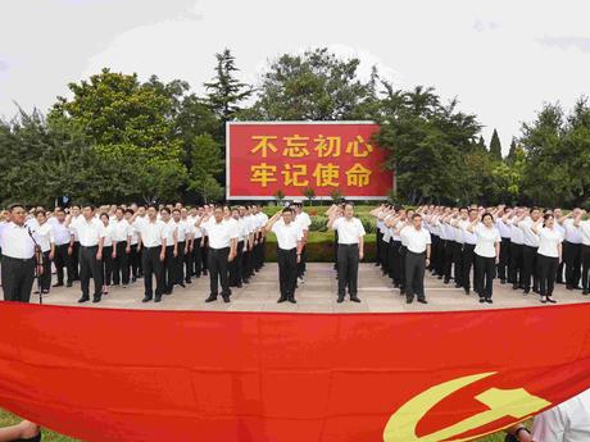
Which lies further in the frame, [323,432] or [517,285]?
[517,285]

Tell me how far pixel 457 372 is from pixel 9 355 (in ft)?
5.71

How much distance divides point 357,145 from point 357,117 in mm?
12461

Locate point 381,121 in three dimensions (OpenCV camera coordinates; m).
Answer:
(4.62, -5.35, 29.73)

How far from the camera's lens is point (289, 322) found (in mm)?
2046

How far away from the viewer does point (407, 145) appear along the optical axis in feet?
92.3

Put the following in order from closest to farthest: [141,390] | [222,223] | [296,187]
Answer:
[141,390] → [222,223] → [296,187]

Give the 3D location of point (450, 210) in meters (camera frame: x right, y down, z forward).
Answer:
(3.92, -0.25, 13.98)

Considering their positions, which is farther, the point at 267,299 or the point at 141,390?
the point at 267,299

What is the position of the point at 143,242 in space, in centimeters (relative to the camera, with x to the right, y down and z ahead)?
(-296, 42, 1057)

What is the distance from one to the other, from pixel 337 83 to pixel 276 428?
4385 centimetres

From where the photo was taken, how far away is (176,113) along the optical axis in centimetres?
4179

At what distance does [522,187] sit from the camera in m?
29.9

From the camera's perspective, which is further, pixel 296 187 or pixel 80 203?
pixel 296 187

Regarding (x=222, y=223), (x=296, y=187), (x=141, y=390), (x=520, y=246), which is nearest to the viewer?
(x=141, y=390)

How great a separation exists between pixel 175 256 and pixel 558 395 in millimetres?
10293

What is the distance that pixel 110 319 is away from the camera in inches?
83.6

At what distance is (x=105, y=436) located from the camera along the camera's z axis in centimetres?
215

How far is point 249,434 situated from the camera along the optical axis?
210cm

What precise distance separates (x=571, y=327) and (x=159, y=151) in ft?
107

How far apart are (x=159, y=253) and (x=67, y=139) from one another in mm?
15419

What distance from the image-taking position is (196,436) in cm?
211

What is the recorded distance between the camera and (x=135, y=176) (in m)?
25.0
